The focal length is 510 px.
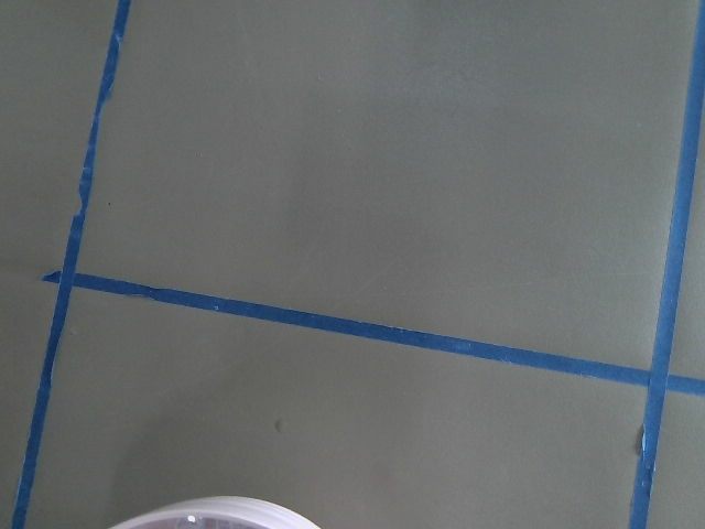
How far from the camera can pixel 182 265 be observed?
356 millimetres

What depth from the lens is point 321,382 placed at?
34.0 cm

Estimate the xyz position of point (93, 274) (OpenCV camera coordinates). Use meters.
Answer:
(-0.186, 0.009, 0.363)

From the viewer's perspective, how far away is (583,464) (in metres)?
0.318

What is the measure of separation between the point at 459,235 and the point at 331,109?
0.124 metres

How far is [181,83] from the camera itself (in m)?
0.366

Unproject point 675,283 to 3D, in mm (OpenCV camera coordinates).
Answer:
(203, 13, 321)

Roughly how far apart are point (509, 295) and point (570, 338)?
4.6 centimetres

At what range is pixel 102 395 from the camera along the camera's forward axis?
35.5 centimetres

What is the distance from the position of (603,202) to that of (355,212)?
6.34 inches

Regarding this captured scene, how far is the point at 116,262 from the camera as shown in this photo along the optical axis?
1.186 ft

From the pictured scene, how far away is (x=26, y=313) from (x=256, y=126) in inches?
8.39

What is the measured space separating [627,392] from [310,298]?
21.1 centimetres

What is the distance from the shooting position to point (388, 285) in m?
0.340

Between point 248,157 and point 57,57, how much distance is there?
16.8cm

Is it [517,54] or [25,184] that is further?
[25,184]

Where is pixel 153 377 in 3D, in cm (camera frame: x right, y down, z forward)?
(-13.8, 7.9, 35.2)

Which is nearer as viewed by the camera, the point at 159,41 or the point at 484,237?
the point at 484,237

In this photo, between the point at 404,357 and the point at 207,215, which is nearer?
the point at 404,357

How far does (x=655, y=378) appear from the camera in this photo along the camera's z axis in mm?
318

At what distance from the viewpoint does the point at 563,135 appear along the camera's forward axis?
335 mm
